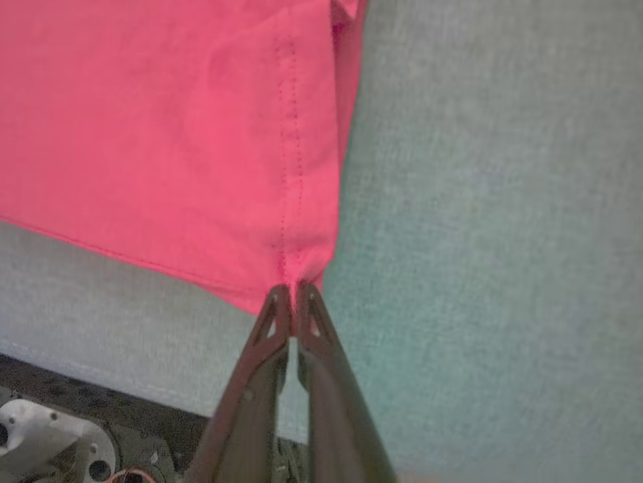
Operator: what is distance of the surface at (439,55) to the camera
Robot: Around 13.9 cm
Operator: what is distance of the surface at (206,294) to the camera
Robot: Around 14.6 cm
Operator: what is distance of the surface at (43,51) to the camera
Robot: Around 13.6 cm
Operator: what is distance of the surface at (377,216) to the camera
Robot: Around 14.0 cm
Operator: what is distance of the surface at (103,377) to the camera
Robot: Around 15.8 cm
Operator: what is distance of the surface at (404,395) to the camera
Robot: Around 14.5 cm
